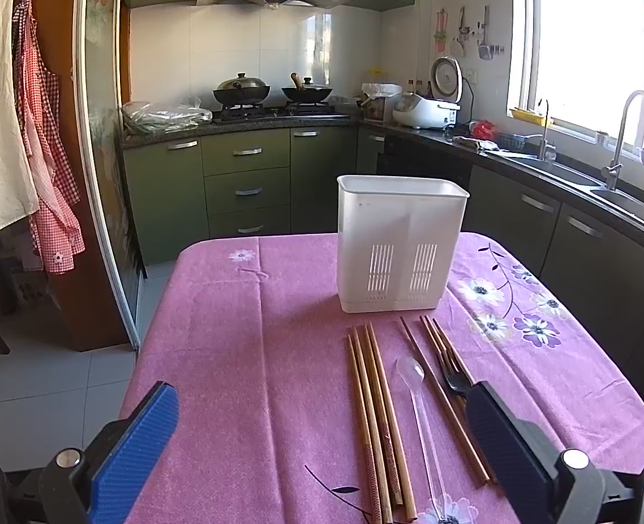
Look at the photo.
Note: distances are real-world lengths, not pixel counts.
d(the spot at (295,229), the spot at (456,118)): 113 cm
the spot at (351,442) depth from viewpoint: 27 cm
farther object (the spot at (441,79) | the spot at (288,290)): the spot at (441,79)
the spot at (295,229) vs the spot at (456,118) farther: the spot at (295,229)
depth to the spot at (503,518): 19 cm
